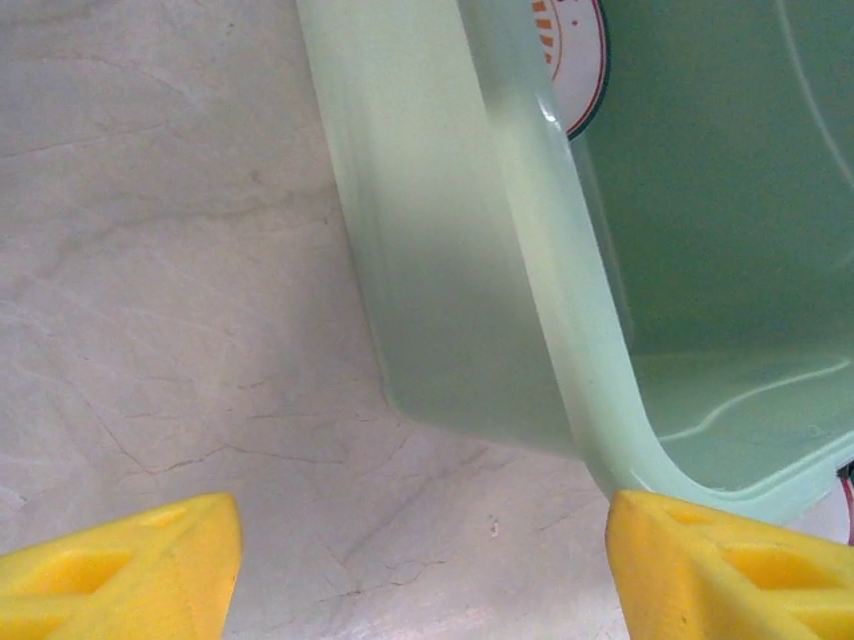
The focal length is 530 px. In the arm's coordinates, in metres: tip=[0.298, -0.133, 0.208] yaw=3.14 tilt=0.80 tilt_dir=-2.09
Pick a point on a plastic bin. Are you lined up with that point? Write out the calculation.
Plastic bin: pixel (627, 300)
Spot straight below the gripper: (248, 467)
Gap right in the image ~ 0.258 m
Gap up in the image ~ 0.110 m
Image right, in the arm's axes = (cos(yaw), sin(yaw)) = (cos(3.14), sin(3.14)) = (-1.000, 0.002)
Image up, in the arm's axes = (-sin(yaw), cos(yaw)) = (-0.002, -1.000)
Move = gap right * image right + gap up * image up = 0.258 * (-1.000, 0.002) + 0.110 * (-0.002, -1.000) = (-0.258, -0.109) m
Target = tip + move = (0.298, -0.133) + (-0.258, -0.109) = (0.040, -0.242) m
Distance to move = sqrt((-0.258)**2 + (-0.109)**2) = 0.280 m
Lined up (within 0.02 m)? 0.280 >= 0.02, so no
